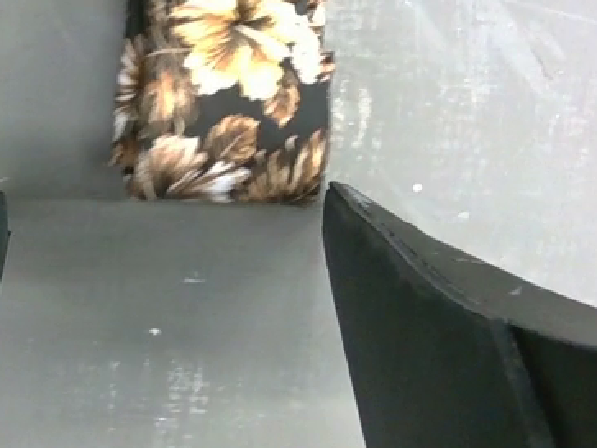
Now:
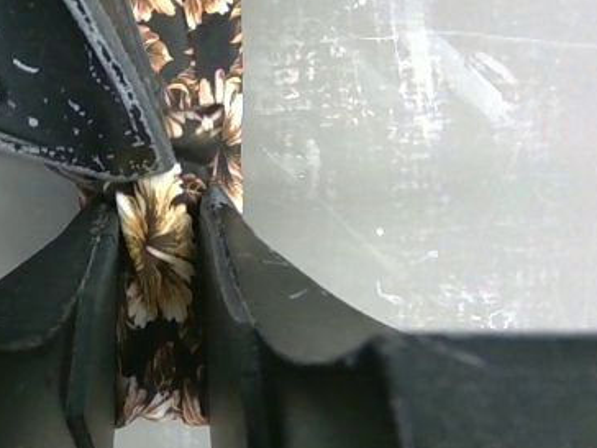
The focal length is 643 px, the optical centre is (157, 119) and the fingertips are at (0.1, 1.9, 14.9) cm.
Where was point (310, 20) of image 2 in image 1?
out of view
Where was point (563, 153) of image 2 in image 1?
[595, 131]
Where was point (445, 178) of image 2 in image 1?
[485, 142]
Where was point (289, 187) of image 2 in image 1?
[337, 133]
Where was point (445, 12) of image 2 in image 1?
out of view
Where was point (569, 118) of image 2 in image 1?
out of view
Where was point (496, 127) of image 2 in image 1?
[538, 98]
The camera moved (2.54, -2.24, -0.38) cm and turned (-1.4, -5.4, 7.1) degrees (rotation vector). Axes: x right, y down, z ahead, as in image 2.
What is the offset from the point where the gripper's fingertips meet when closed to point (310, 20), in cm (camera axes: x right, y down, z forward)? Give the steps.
In image 1: out of view, so can't triangulate
Depth ≈ 14.3 cm
Right of the camera = (x - centre x) * depth / focal length = (310 - 157) * 14.3 / 643 = 3.4 cm
Down from the camera = (y - centre y) * depth / focal length = (20 - 119) * 14.3 / 643 = -2.2 cm
Offset = (right, down, depth) - fingertips = (3.4, -2.2, 14.3) - (0.1, 1.9, 14.9) = (3.3, -4.1, -0.6) cm
Between the fingers? no
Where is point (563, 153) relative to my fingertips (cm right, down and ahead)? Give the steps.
In image 1: (595, 131)
Lens distortion: small
Corrected for the turn = (595, 131) rotated by (1.4, 5.4, -7.1) degrees = (687, 53)
Disparity in x = 687 - 563 = 124 px
Pixels from centre = 687 - 157 = 530 px
Depth = (focal length * move right - pixels from centre * move ahead) / disparity = (643 * 2.54 - 530 * (-0.38)) / 124 = (1633.22 - (-201.4)) / 124 = 1834.62 / 124 = 14.8 cm
Right of the camera ≈ 9.5 cm
Down from the camera ≈ 0.8 cm
Offset = (right, down, depth) - fingertips = (9.5, 0.8, 14.8) - (0.1, 1.9, 14.9) = (9.4, -1.1, -0.1) cm
Between the fingers? no
